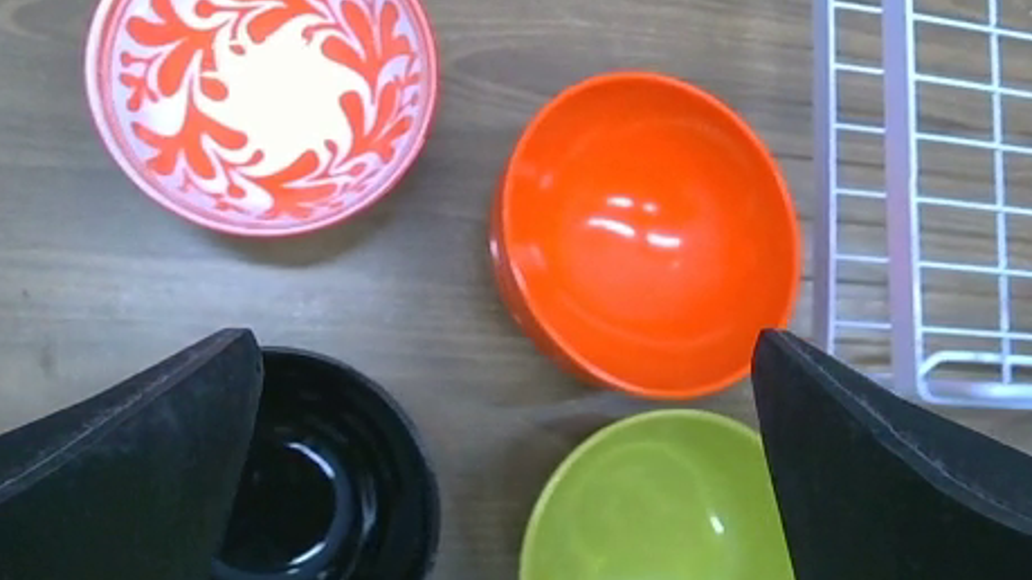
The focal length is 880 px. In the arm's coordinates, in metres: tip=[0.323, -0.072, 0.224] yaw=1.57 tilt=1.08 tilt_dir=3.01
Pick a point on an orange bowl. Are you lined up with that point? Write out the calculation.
Orange bowl: at (641, 219)
Spot straight below the gripper: (400, 381)
Gap right in the picture: about 0.083 m
Gap up in the picture: about 0.059 m
Picture right, in the arm's axes = (cos(yaw), sin(yaw)) = (cos(1.57), sin(1.57)) = (0.001, 1.000)
Picture up, in the arm's axes = (-sin(yaw), cos(yaw)) = (-1.000, 0.001)
Move = gap right * picture right + gap up * picture up = 0.083 * (0.001, 1.000) + 0.059 * (-1.000, 0.001) = (-0.059, 0.083) m
Target = tip + move = (0.323, -0.072) + (-0.059, 0.083) = (0.264, 0.011) m
Length of the move = sqrt((-0.059)^2 + 0.083^2) = 0.102 m
Lined up (within 0.02 m)? 0.102 >= 0.02, so no
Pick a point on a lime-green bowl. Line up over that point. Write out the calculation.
Lime-green bowl: at (657, 578)
Spot straight below the gripper: (400, 381)
Gap right in the picture: about 0.103 m
Gap up in the picture: about -0.078 m
Picture right, in the arm's axes = (cos(yaw), sin(yaw)) = (cos(1.57), sin(1.57)) = (0.001, 1.000)
Picture up, in the arm's axes = (-sin(yaw), cos(yaw)) = (-1.000, 0.001)
Move = gap right * picture right + gap up * picture up = 0.103 * (0.001, 1.000) + (-0.078) * (-1.000, 0.001) = (0.078, 0.103) m
Target = tip + move = (0.323, -0.072) + (0.078, 0.103) = (0.401, 0.031) m
Length of the move = sqrt(0.078^2 + 0.103^2) = 0.129 m
Lined up already (within 0.02 m)? 0.129 >= 0.02, so no
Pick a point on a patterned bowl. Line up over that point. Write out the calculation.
Patterned bowl: at (261, 66)
Spot straight below the gripper: (400, 381)
Gap right in the picture: about -0.058 m
Gap up in the picture: about 0.118 m
Picture right, in the arm's axes = (cos(yaw), sin(yaw)) = (cos(1.57), sin(1.57)) = (0.001, 1.000)
Picture up, in the arm's axes = (-sin(yaw), cos(yaw)) = (-1.000, 0.001)
Move = gap right * picture right + gap up * picture up = -0.058 * (0.001, 1.000) + 0.118 * (-1.000, 0.001) = (-0.118, -0.058) m
Target = tip + move = (0.323, -0.072) + (-0.118, -0.058) = (0.205, -0.130) m
Length of the move = sqrt((-0.118)^2 + (-0.058)^2) = 0.131 m
Lined up already (within 0.02 m)? 0.131 >= 0.02, so no
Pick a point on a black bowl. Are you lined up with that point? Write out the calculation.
Black bowl: at (333, 533)
Spot straight below the gripper: (400, 381)
Gap right in the picture: about -0.024 m
Gap up in the picture: about -0.055 m
Picture right, in the arm's axes = (cos(yaw), sin(yaw)) = (cos(1.57), sin(1.57)) = (0.001, 1.000)
Picture up, in the arm's axes = (-sin(yaw), cos(yaw)) = (-1.000, 0.001)
Move = gap right * picture right + gap up * picture up = -0.024 * (0.001, 1.000) + (-0.055) * (-1.000, 0.001) = (0.055, -0.024) m
Target = tip + move = (0.323, -0.072) + (0.055, -0.024) = (0.378, -0.096) m
Length of the move = sqrt(0.055^2 + (-0.024)^2) = 0.060 m
Lined up (within 0.02 m)? 0.060 >= 0.02, so no
